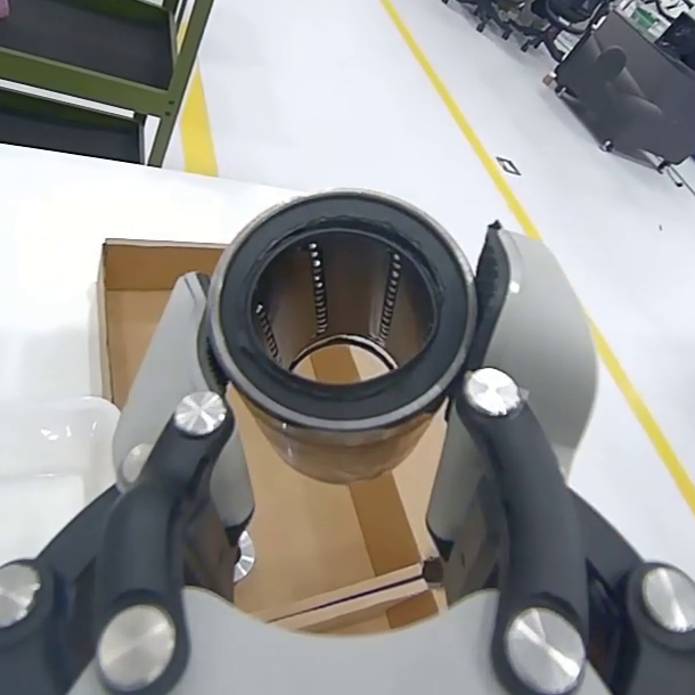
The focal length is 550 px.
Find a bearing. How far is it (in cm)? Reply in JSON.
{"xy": [341, 426], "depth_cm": 9.5}
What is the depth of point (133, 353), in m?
0.486
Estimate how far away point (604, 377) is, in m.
1.793
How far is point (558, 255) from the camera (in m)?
2.183
